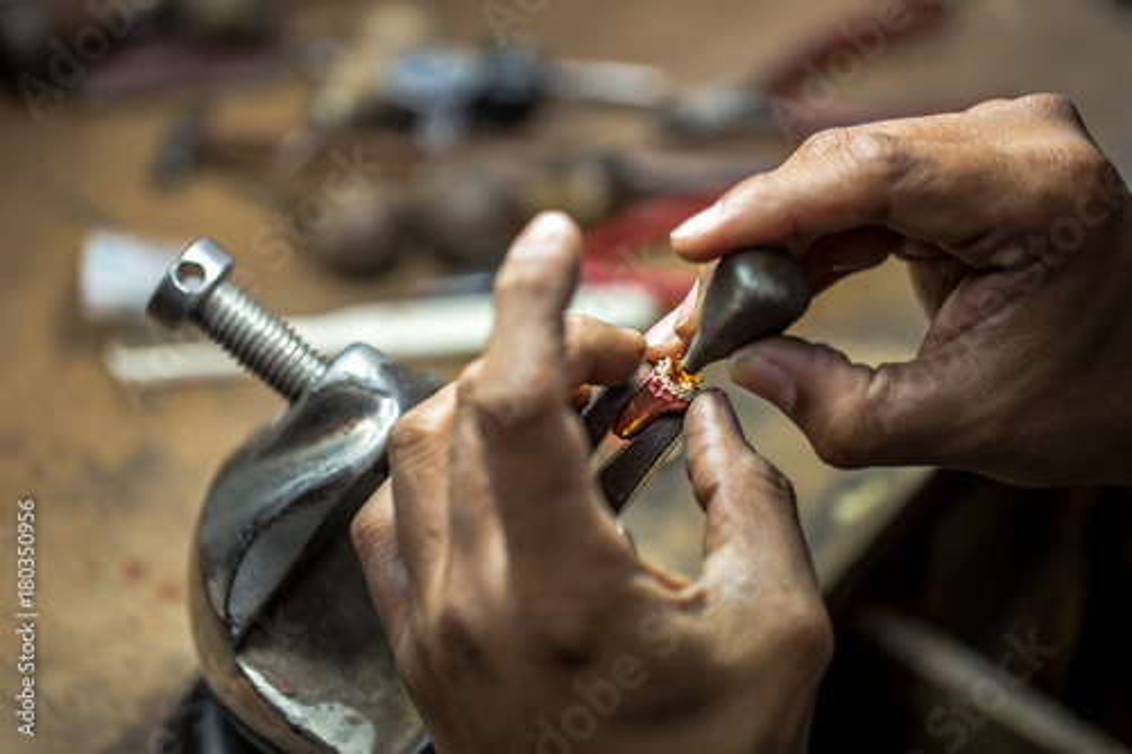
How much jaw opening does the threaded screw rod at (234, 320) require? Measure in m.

0.012

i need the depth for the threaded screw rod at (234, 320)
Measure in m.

0.386

